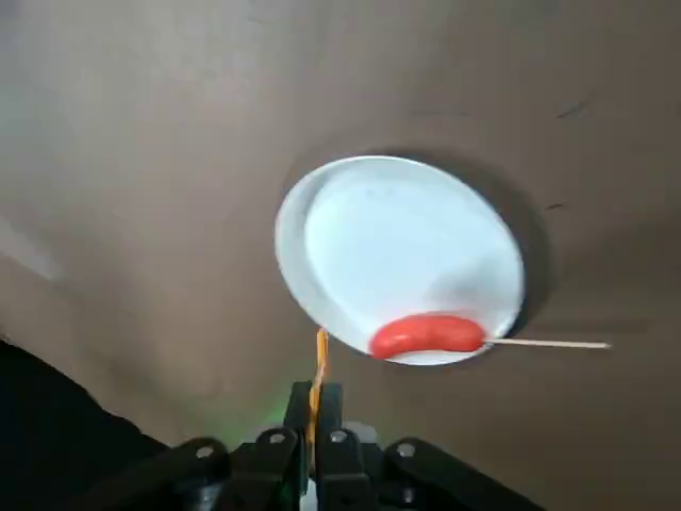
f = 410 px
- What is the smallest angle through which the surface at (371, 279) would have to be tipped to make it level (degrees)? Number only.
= 2
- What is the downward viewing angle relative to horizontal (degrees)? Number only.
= 49
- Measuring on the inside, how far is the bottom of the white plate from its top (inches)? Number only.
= 0.6
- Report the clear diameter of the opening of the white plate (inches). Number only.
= 6.8
